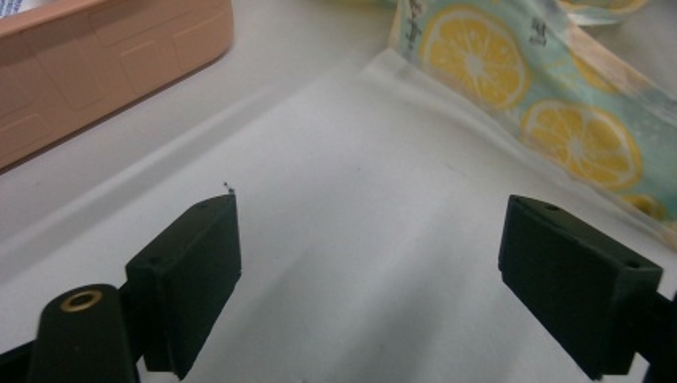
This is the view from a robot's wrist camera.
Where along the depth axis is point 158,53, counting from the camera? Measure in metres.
0.152
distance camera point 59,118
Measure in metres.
0.137
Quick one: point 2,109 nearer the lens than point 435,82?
Yes.
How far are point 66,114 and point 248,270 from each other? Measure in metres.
0.098
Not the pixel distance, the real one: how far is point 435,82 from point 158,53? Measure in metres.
0.138
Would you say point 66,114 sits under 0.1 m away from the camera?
No.
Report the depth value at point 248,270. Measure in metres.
0.126
